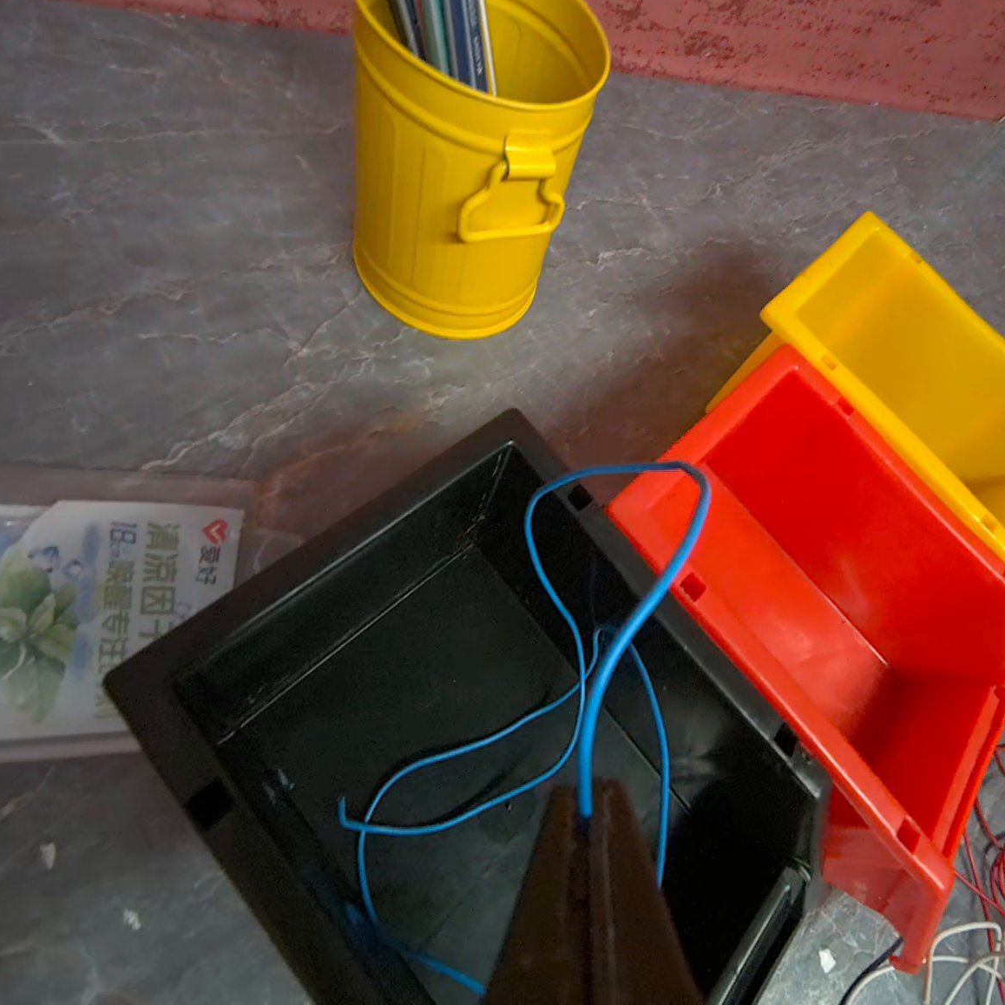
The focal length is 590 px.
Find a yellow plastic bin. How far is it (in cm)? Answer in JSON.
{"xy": [464, 156], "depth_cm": 20.4}
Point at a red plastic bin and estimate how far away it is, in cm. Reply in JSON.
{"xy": [840, 583], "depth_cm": 28.1}
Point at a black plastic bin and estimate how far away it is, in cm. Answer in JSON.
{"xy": [395, 641], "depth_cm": 21.5}
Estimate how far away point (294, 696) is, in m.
0.197
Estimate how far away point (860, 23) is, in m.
0.513
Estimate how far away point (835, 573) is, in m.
0.280
